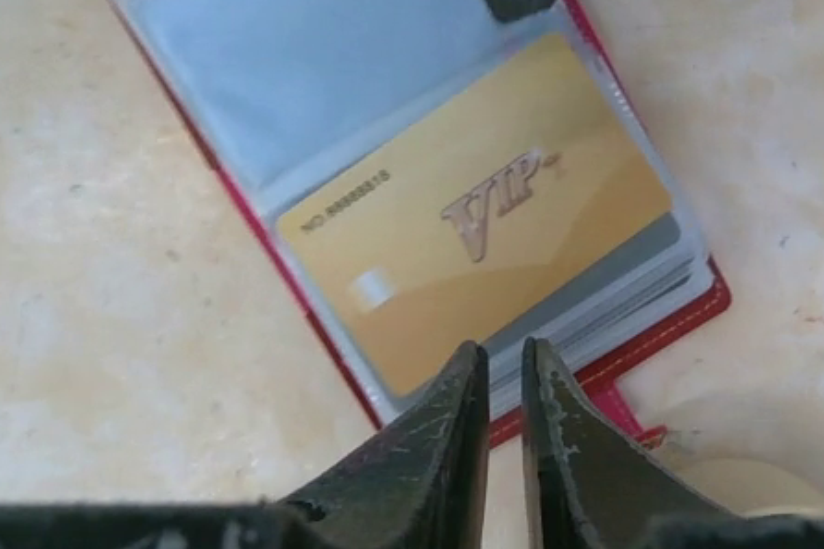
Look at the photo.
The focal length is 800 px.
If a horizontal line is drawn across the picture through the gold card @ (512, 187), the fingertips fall below it.
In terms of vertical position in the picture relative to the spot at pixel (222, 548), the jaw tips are further up.
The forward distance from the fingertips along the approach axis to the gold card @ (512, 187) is 6.0 cm.
